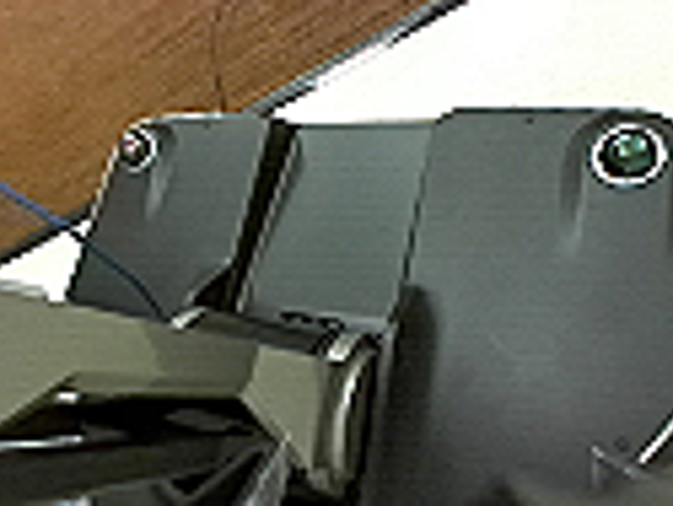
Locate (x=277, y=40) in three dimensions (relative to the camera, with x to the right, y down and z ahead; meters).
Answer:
(-0.107, -0.391, 0.901)

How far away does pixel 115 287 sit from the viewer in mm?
588

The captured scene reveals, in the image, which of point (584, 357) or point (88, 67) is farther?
point (88, 67)

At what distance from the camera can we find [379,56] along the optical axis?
793mm

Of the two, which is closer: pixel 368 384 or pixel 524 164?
pixel 368 384

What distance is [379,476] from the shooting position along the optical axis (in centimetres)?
39.9

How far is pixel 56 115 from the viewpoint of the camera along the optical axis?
1.016 m

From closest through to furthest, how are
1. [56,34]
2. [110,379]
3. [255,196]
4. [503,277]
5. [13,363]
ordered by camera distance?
[13,363] < [110,379] < [503,277] < [255,196] < [56,34]

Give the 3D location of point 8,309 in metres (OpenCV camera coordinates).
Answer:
(-0.114, 0.020, 0.179)

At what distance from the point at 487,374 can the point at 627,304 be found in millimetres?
127

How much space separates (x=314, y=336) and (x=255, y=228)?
20.8cm

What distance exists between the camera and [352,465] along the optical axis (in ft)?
1.200

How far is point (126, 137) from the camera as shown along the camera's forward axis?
2.006 ft

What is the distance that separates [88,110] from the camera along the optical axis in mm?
995

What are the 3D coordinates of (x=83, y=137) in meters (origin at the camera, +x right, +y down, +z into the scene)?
(-0.500, -0.231, 1.004)

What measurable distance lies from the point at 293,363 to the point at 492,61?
581mm

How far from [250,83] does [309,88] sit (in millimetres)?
139

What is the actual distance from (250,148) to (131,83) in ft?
1.747

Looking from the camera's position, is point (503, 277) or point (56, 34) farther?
point (56, 34)

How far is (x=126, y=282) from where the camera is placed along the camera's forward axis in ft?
1.862

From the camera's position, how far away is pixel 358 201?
0.534m

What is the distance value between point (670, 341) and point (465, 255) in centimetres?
17.4

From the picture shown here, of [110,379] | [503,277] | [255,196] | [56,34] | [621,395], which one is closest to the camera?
[110,379]
